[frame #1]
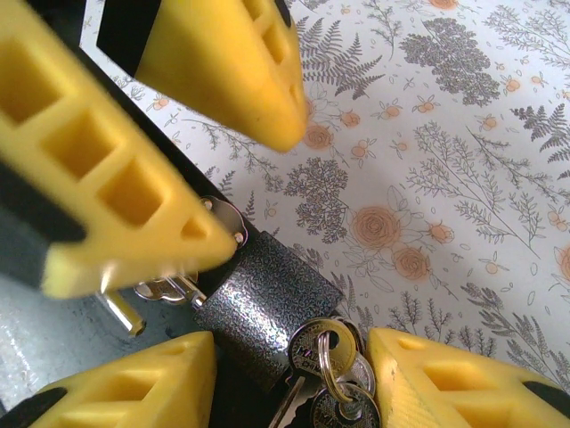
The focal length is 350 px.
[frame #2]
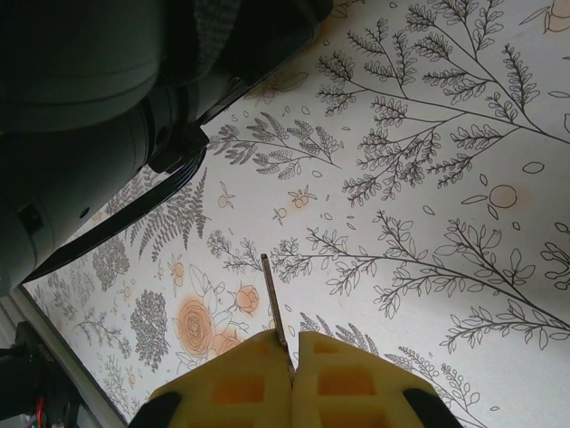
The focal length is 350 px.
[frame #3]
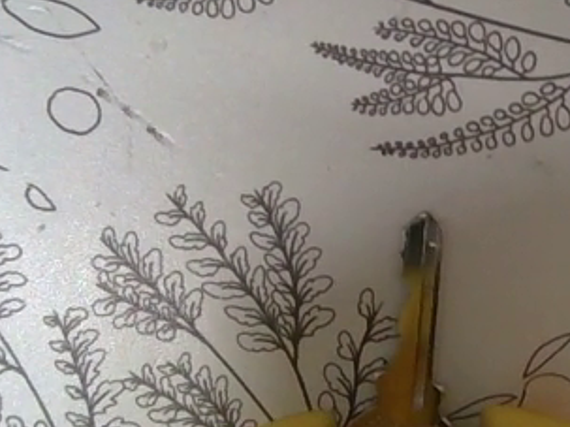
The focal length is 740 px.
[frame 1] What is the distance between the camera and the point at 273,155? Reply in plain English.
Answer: Along the camera's viewing axis, the point at 273,155 is 33.4 centimeters out.
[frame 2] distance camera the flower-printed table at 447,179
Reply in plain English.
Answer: The picture puts the flower-printed table at 447,179 at a depth of 14.5 centimeters.
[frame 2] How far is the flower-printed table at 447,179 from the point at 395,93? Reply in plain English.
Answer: Taking depth into account, the flower-printed table at 447,179 and the point at 395,93 are 4.8 centimeters apart.
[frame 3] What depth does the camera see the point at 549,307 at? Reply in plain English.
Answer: Relative to the camera, the point at 549,307 sits at a depth of 8.8 centimeters.
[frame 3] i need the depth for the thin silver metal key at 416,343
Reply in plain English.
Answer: Seen from the camera, the thin silver metal key at 416,343 lies at a depth of 9.1 centimeters.
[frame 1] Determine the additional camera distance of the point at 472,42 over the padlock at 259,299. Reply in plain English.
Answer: The depth of the point at 472,42 exceeds that of the padlock at 259,299 by 28.4 centimeters.
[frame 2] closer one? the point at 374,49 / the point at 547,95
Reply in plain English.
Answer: Of the point at 374,49 and the point at 547,95, the one in front from the camera's view is the point at 547,95.
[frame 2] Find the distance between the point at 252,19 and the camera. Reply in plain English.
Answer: Seen from the camera, the point at 252,19 lies at a depth of 12.7 centimeters.
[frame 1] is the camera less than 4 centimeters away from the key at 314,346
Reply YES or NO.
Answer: NO.
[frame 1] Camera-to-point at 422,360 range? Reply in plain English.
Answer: The point at 422,360 lies at roughly 7.2 centimeters from the camera.
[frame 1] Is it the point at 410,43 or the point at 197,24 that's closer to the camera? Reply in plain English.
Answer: Of the point at 410,43 and the point at 197,24, the camera is closer to the point at 197,24.
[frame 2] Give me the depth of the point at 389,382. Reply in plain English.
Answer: Looking through the camera, the point at 389,382 is about 6.5 centimeters away.
